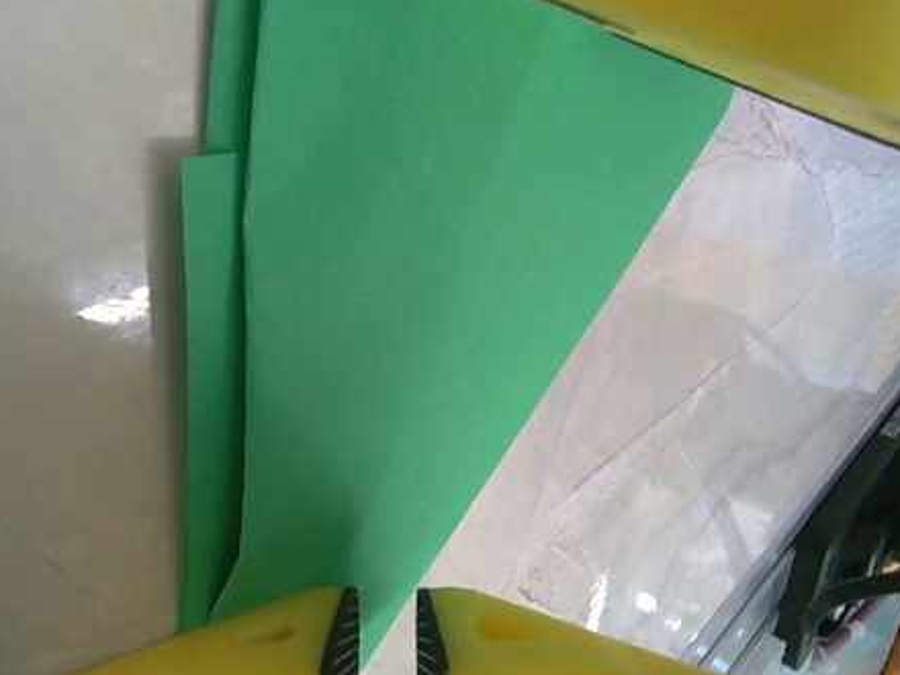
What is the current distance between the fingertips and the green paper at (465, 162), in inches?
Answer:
2.1 in
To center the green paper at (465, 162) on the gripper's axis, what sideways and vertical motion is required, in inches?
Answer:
right 0.3 in, up 2.0 in
